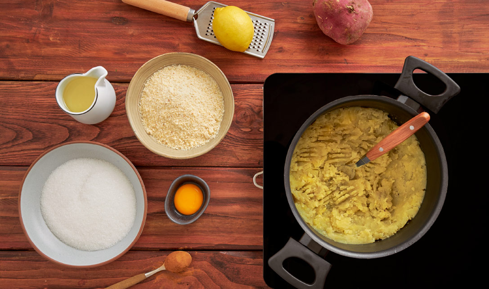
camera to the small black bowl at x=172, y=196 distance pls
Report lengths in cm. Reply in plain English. 56.4 cm.
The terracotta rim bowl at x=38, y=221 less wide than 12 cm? no
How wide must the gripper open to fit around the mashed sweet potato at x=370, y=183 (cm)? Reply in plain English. About 18.9 cm.
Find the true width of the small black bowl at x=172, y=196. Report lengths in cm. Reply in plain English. roughly 6.3 cm
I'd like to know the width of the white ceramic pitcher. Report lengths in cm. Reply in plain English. About 8.6 cm across.
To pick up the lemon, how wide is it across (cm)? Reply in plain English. Close to 5.8 cm.
